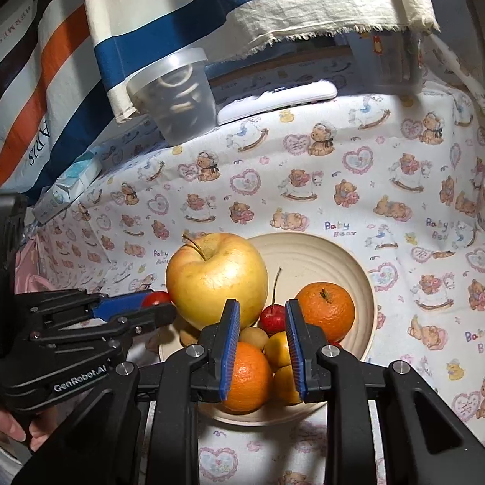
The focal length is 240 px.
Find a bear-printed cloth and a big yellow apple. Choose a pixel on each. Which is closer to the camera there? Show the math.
Bear-printed cloth: at (386, 177), depth: about 23.4 cm
Big yellow apple: at (216, 267), depth: about 17.0 cm
Comparison: 17.0 < 23.4
Closer: big yellow apple
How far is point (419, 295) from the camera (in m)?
0.184
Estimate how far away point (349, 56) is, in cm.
26.0
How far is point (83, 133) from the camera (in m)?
0.266
